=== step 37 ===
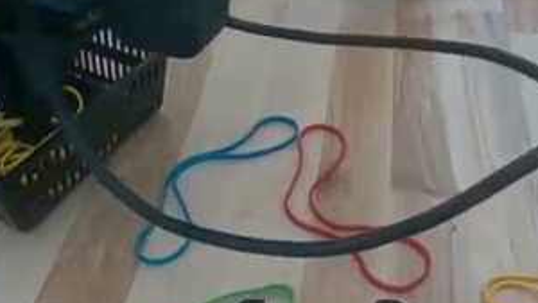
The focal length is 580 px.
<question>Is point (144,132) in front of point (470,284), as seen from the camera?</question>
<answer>No</answer>
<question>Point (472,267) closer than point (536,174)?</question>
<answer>Yes</answer>
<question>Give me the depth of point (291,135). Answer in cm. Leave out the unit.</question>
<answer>37.9</answer>
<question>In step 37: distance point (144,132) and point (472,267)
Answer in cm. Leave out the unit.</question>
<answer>21.9</answer>
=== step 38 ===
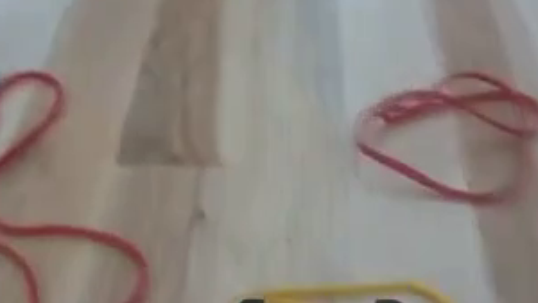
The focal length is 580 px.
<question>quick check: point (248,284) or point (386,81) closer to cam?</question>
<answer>point (248,284)</answer>
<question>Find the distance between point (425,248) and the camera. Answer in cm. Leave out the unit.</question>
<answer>19.6</answer>
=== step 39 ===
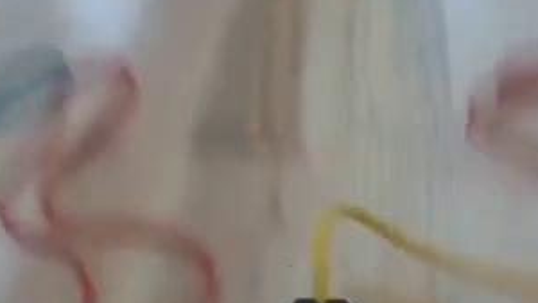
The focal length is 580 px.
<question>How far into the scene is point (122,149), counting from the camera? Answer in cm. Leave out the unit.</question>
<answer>20.9</answer>
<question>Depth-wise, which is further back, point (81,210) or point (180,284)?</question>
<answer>point (81,210)</answer>
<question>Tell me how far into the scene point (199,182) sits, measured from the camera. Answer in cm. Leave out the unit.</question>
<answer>19.1</answer>
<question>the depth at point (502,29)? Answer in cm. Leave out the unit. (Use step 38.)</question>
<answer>28.3</answer>
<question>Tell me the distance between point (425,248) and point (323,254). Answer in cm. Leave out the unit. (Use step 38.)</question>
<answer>3.5</answer>
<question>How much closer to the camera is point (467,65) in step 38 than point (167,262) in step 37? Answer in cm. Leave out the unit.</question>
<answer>4.1</answer>
